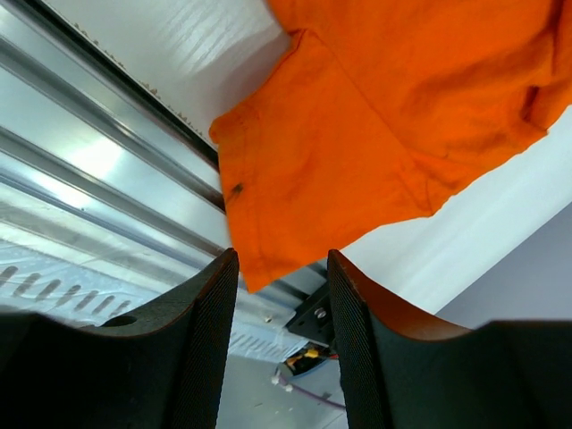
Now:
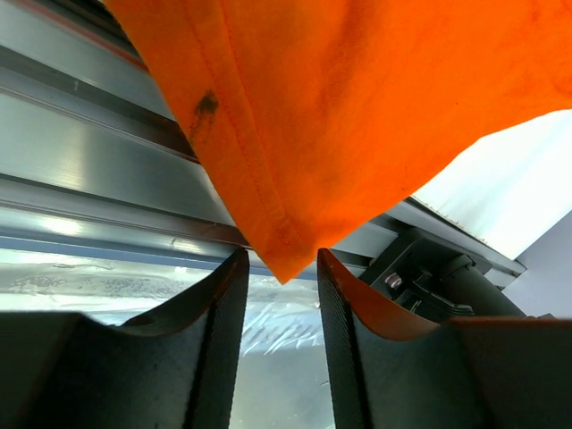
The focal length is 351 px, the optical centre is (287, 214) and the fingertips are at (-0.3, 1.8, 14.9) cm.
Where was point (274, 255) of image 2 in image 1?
[249, 273]
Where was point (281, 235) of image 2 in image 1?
[256, 260]
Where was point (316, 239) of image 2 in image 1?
[275, 268]
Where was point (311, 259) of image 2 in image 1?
[270, 280]
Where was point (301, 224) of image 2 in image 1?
[268, 257]
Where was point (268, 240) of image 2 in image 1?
[247, 263]
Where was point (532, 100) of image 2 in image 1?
[405, 209]
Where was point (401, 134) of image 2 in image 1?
[331, 215]
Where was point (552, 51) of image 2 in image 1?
[414, 186]
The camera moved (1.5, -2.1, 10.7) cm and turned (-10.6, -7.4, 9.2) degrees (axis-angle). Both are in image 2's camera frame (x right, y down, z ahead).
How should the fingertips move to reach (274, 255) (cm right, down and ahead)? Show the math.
Match in image 1: (249, 273)
Lens distortion: small
With the camera's turn undone = (249, 273) rotated by (10.6, 7.4, -9.2) degrees = (299, 209)
Disparity in y = 209 − 255 = -46 px
Pixels from centre = 209 − 214 = -5 px
Depth = (focal length × move down − pixels from centre × move ahead) / disparity = (351 × (-2.1) − (-5) × 10.7) / (-46) = (-737.1 − (-53.5)) / (-46) = -683.6 / (-46) = 14.9 cm
Right of the camera = (x − centre x) × depth / focal length = (274 − 287) × 14.9 / 351 = -0.6 cm
Down from the camera = (y − centre y) × depth / focal length = (255 − 214) × 14.9 / 351 = 1.7 cm
From the fingertips = (right, down, depth) − fingertips = (-0.6, 1.7, 14.9) − (-0.3, 1.8, 14.9) = (-0.3, -0.1, 0.0) cm
If I closed now, would that point be between the fingertips? yes
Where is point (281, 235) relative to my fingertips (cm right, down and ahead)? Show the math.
Match in image 1: (256, 260)
Lens distortion: small
With the camera's turn undone = (256, 260) rotated by (10.6, 7.4, -9.2) degrees = (304, 196)
Disparity in y = 196 − 235 = -39 px
Pixels from centre = 196 − 214 = -18 px
Depth = (focal length × move down − pixels from centre × move ahead) / disparity = (351 × (-2.1) − (-18) × 10.7) / (-39) = (-737.1 − (-192.6)) / (-39) = -544.5 / (-39) = 14.0 cm
Right of the camera = (x − centre x) × depth / focal length = (281 − 287) × 14.0 / 351 = -0.2 cm
Down from the camera = (y − centre y) × depth / focal length = (235 − 214) × 14.0 / 351 = 0.8 cm
From the fingertips = (right, down, depth) − fingertips = (-0.2, 0.8, 14.0) − (-0.3, 1.8, 14.9) = (0.1, -1.0, -0.9) cm
If I closed now, would that point be between the fingertips? maybe
